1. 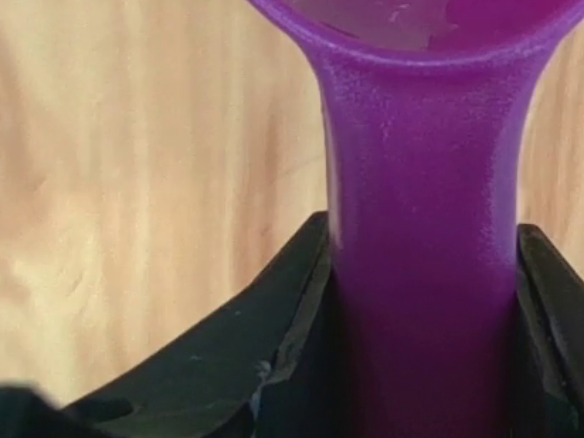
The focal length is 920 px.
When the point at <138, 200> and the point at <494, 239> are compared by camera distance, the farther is the point at <138, 200>.
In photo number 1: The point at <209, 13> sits 334 millimeters from the camera.
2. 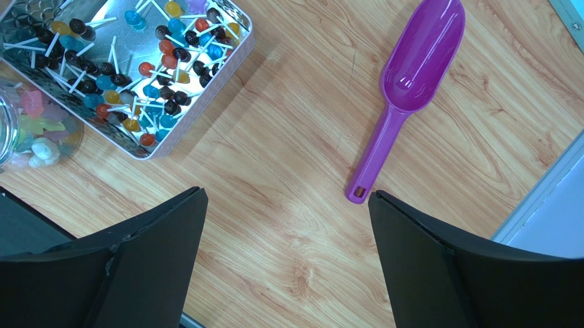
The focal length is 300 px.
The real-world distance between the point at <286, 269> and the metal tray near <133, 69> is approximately 280 millimeters.
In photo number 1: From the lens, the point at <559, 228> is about 424 millimeters away.
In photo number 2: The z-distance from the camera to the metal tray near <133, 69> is 305 millimeters.
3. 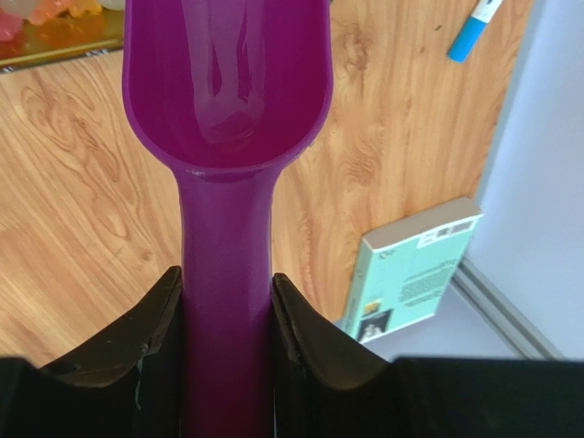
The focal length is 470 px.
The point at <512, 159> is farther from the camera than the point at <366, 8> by 195 millimeters.
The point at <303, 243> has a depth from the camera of 441 millimeters.
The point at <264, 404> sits 104 millimeters from the camera.
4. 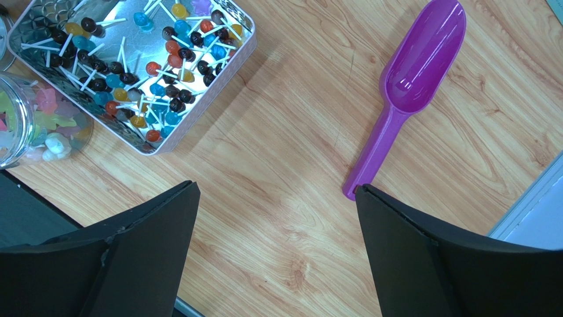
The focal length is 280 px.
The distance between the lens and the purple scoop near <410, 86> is 309 millimeters.
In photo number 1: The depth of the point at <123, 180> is 366 millimeters.
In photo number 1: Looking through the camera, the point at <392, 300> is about 107 millimeters away.
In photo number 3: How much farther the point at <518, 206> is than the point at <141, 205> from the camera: 205 millimeters.
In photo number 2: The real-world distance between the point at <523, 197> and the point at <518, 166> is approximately 42 millimeters.
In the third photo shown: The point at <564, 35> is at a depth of 389 millimeters.
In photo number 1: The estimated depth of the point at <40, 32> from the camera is 327 millimeters.
